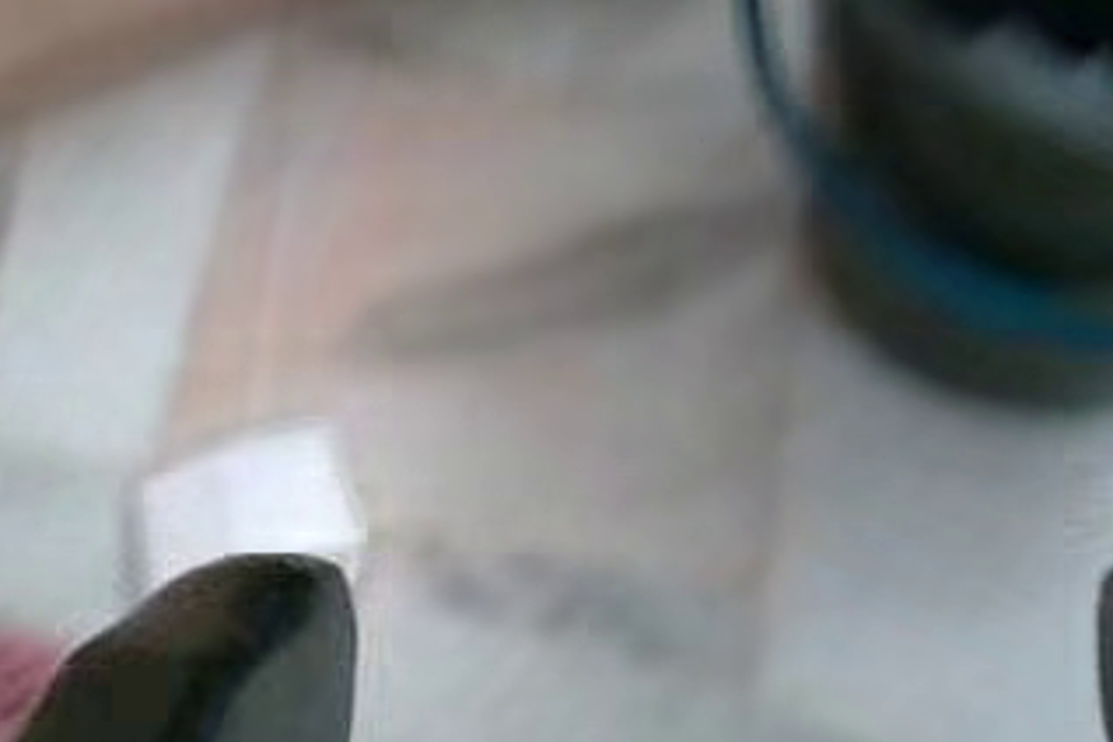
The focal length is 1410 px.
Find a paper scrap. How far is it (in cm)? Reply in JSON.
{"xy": [250, 505], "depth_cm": 69.5}
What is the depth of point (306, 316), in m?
0.751
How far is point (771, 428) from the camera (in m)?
0.721
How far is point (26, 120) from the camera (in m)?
0.795
